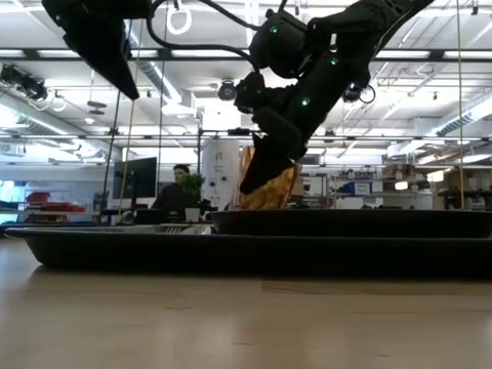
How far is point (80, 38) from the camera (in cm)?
41.0
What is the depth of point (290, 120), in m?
0.34
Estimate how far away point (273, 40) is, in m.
0.42
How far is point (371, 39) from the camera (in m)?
0.40
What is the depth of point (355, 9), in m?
0.40
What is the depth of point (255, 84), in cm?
39.7
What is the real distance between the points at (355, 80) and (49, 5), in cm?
34.0
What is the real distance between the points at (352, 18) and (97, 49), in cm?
29.7
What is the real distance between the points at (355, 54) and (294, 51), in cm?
8.2
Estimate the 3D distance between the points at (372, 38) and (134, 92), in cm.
29.3
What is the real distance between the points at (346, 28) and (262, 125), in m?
0.17
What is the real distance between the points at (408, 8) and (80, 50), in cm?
38.9
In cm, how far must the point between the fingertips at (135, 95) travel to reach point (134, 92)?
0.6
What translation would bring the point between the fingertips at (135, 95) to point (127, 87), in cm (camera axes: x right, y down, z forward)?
-0.6, -0.7, -1.0
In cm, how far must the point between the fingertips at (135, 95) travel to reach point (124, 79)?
2.3
